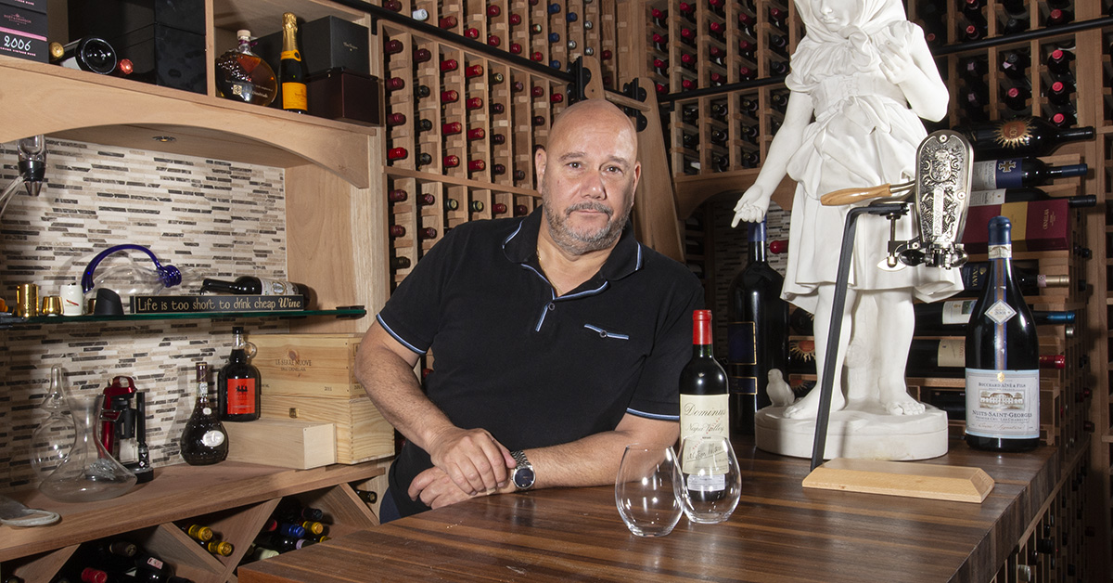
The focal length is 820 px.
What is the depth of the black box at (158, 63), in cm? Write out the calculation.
Edges: (110, 42), (206, 61)
Actual size ≈ 23.8 cm
Apparent size = √((206 − 110)² + (61 − 42)²) = 98 px
Distance = focal length × actual size ÷ apparent size = 820 × 23.8 ÷ 98 = 199.1 cm
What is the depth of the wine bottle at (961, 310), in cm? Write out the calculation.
Edges: (915, 318), (1075, 313)
Actual size ≈ 36.9 cm
Apparent size = √((1075 − 915)² + (318 − 313)²) = 160 px
Distance = focal length × actual size ÷ apparent size = 820 × 36.9 ÷ 160 = 189.1 cm
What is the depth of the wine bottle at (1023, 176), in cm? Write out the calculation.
Edges: (972, 176), (1088, 168)
Actual size ≈ 31.8 cm
Apparent size = √((1088 − 972)² + (176 − 168)²) = 116 px
Distance = focal length × actual size ÷ apparent size = 820 × 31.8 ÷ 116 = 224.8 cm
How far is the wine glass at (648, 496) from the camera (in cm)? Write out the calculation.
Edges: (648, 446), (648, 536)
Actual size ≈ 10.5 cm
Apparent size = 536 − 446 = 90 px
Distance = focal length × actual size ÷ apparent size = 820 × 10.5 ÷ 90 = 95.7 cm
